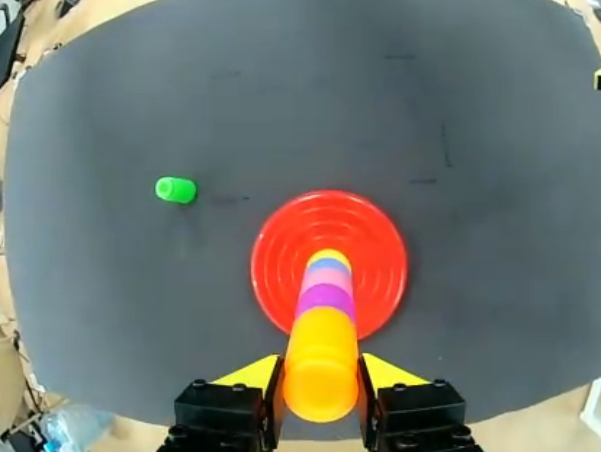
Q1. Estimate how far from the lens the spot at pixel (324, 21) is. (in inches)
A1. Approximately 13.2 in.

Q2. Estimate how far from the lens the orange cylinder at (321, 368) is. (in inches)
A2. Approximately 3.9 in.

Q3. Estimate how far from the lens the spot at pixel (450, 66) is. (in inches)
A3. Approximately 12.4 in.

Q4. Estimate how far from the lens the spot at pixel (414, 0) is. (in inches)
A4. Approximately 12.5 in.

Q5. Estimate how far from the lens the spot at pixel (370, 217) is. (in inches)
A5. Approximately 12.4 in.

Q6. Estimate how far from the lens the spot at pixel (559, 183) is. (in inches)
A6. Approximately 11.7 in.

